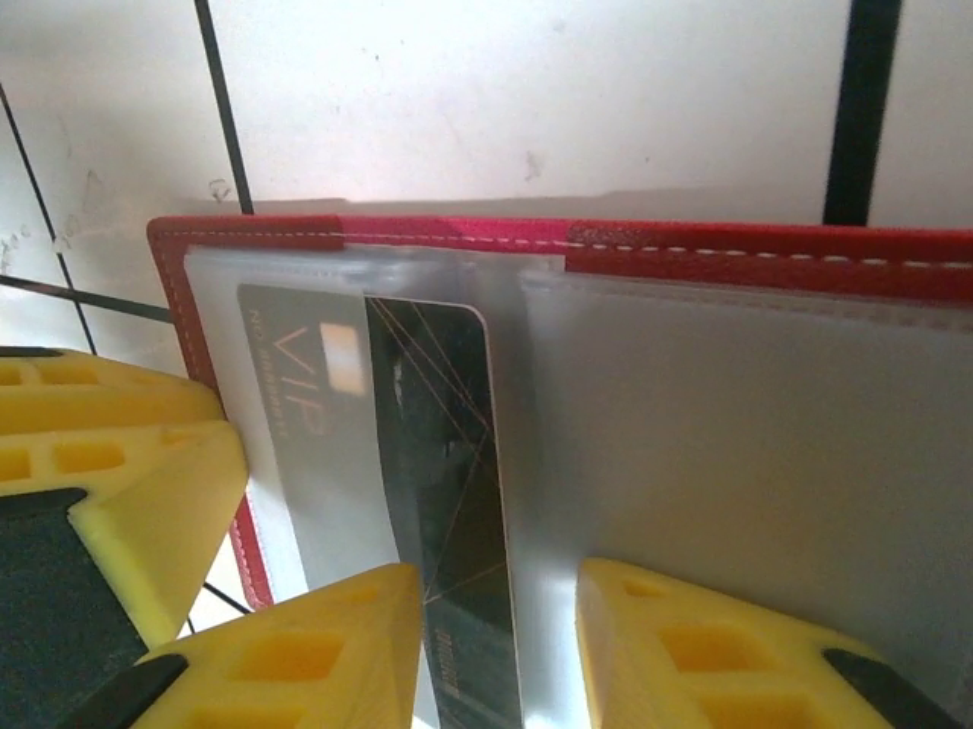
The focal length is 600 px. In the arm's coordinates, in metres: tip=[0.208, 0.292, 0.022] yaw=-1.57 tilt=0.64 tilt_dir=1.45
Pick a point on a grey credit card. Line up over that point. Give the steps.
Grey credit card: pixel (373, 383)
Where the gripper would land: (499, 592)
Gap right in the image: about -0.022 m
Gap up in the image: about 0.031 m
Image right, in the arm's axes = (cos(yaw), sin(yaw)) = (cos(-1.57), sin(-1.57)) = (0.001, -1.000)
Image up, in the arm's axes = (-sin(yaw), cos(yaw)) = (1.000, 0.001)
Move = gap right * image right + gap up * image up = -0.022 * (0.001, -1.000) + 0.031 * (1.000, 0.001) = (0.031, 0.022) m
New position = tip + move = (0.208, 0.292) + (0.031, 0.022) = (0.239, 0.314) m
Distance to move = sqrt(0.031^2 + 0.022^2) = 0.038 m
Lined up already (within 0.02 m)? 0.038 >= 0.02, so no
